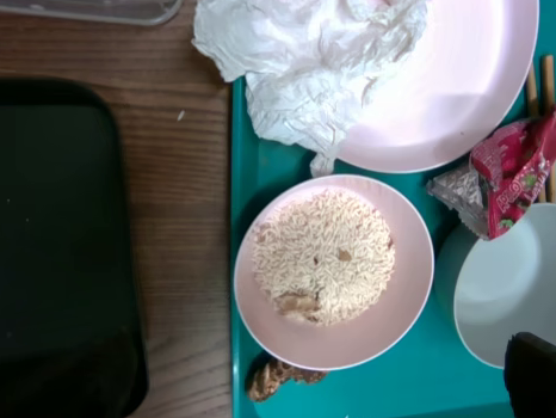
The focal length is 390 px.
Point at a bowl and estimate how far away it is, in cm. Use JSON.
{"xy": [335, 346], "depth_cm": 24.9}
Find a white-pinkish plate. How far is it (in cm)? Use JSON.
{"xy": [438, 108], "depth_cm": 26.3}
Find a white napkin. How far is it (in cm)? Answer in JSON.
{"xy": [316, 47], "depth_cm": 22.5}
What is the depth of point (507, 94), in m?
0.259
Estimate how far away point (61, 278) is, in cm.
23.2
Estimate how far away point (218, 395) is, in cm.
27.5
